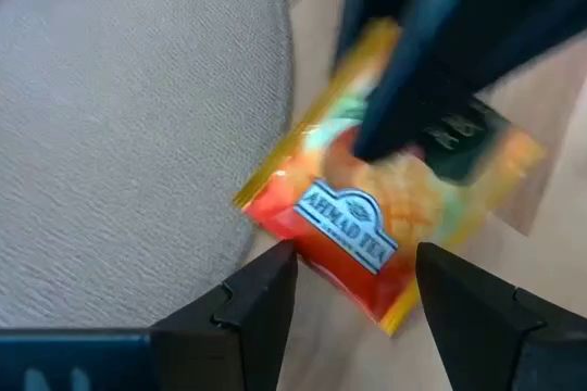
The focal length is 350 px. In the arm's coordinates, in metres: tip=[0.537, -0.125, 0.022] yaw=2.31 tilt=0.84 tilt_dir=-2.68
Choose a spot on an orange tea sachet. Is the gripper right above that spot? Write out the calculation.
Orange tea sachet: at (387, 212)
Where the gripper would land: (363, 259)
Error right in the picture ≈ 0.004 m
Error up in the picture ≈ 0.011 m
Picture right, in the arm's axes = (cos(yaw), sin(yaw)) = (cos(2.31), sin(2.31)) = (-0.674, 0.739)
Picture up, in the arm's axes = (-sin(yaw), cos(yaw)) = (-0.739, -0.674)
Move = error right × picture right + error up × picture up = 0.004 × (-0.674, 0.739) + 0.011 × (-0.739, -0.674) = (-0.011, -0.004) m
Target = tip + move = (0.537, -0.125) + (-0.011, -0.004) = (0.526, -0.129) m
Distance to move = √((-0.011)² + (-0.004)²) = 0.012 m
Lined up (within 0.02 m)? 0.012 < 0.02, so yes
